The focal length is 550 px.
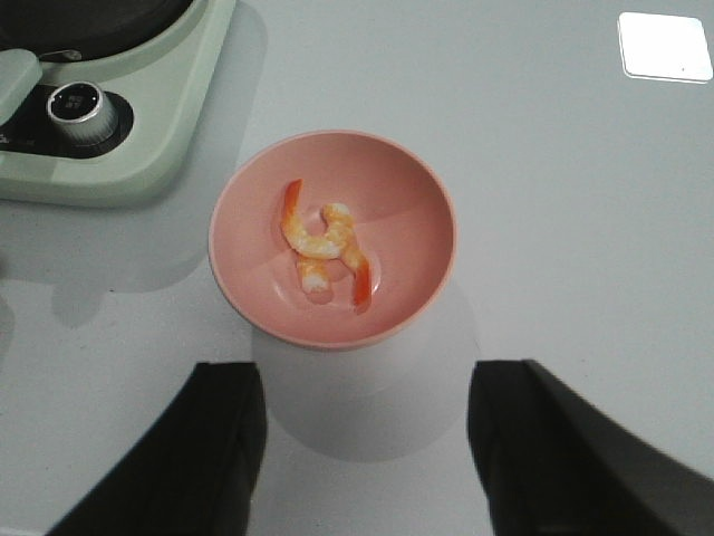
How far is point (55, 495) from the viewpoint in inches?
11.59

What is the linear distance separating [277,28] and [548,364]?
333mm

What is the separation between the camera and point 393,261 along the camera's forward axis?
33.8 centimetres

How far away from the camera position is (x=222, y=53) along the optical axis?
44.1 centimetres

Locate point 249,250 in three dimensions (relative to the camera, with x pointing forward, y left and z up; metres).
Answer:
(0.324, 0.062, 0.003)

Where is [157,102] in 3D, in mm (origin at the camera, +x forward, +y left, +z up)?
(338, 120, 93)

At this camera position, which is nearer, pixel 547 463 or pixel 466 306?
pixel 547 463

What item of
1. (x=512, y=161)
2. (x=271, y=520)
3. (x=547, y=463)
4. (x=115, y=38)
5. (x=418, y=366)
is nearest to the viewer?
(x=547, y=463)

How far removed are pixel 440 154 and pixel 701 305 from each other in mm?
191

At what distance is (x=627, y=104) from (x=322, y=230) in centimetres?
25.3

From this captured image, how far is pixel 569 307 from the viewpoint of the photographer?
34.0cm

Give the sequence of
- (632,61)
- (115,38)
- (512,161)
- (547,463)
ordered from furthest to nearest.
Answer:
(632,61) > (512,161) > (115,38) > (547,463)

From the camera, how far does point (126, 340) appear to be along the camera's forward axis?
0.333 metres

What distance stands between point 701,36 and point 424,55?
0.738 feet

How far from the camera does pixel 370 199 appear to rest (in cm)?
34.6

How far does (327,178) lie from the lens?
0.344 meters

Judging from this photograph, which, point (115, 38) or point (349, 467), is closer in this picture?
point (349, 467)

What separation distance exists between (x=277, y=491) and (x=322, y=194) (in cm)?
17.4

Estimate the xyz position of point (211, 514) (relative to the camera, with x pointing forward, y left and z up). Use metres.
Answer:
(0.077, 0.020, -0.036)

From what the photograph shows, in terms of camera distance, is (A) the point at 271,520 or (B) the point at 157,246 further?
(B) the point at 157,246

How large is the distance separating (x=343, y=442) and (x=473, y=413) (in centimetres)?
20.9

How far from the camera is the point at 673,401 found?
313 millimetres

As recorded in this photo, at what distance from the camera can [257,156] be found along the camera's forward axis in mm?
319
